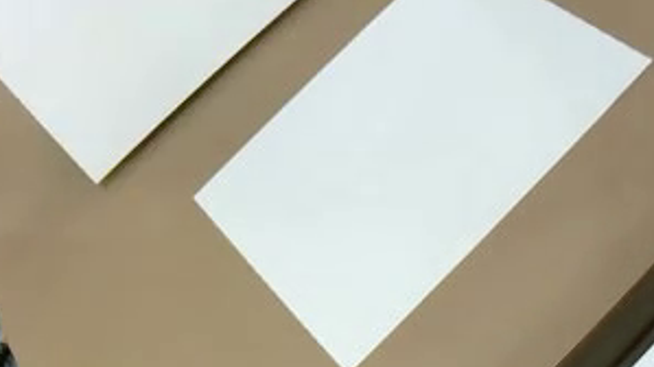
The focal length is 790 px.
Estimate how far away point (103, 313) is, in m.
0.595
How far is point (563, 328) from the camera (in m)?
0.461
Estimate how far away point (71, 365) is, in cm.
58.5
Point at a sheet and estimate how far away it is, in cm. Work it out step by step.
Location: (427, 127)
Edges: (269, 286), (552, 3)
Size in pixels = sqrt((552 - 269)^2 + (286 - 3)^2) = 400 px
Real size: about 29.5 cm
Distance from the camera = focal length * real size / size in pixels = 790 * 29.5 / 400 = 58.3 cm
